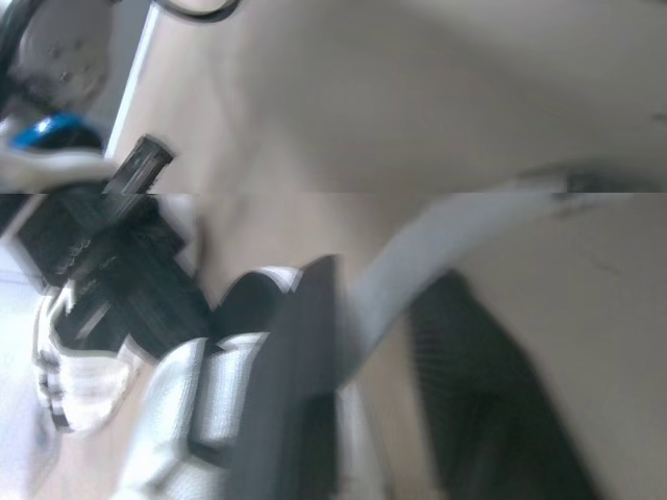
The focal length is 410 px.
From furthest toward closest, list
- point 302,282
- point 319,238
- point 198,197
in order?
point 198,197 > point 319,238 > point 302,282

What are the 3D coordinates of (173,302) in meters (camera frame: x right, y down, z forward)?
(-0.072, 0.025, 0.180)

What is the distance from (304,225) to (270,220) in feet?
0.115

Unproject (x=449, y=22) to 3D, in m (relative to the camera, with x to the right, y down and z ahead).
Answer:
(0.039, -0.078, 0.144)

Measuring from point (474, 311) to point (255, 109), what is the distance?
0.225 metres

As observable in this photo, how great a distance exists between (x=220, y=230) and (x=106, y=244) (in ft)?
0.296

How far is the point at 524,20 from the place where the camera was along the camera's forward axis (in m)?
0.120

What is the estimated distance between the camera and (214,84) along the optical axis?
32.6cm

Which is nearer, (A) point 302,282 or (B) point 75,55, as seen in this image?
(A) point 302,282

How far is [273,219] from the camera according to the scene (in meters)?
0.217

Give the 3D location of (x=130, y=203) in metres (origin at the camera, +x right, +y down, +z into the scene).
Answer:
(-0.094, -0.019, 0.185)

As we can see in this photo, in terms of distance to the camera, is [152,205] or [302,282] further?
[152,205]

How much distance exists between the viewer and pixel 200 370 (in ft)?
0.374

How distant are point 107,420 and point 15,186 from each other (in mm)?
274

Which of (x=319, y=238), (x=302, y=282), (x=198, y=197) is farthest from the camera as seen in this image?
(x=198, y=197)

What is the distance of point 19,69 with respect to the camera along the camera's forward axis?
7.70 inches

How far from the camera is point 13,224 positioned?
177 millimetres

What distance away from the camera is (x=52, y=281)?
6.95 inches

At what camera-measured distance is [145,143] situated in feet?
0.565

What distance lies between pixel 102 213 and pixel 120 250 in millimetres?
18

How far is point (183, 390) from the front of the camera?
0.366 ft

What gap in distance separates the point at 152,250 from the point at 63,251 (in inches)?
1.42

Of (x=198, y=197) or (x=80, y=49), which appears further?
(x=198, y=197)
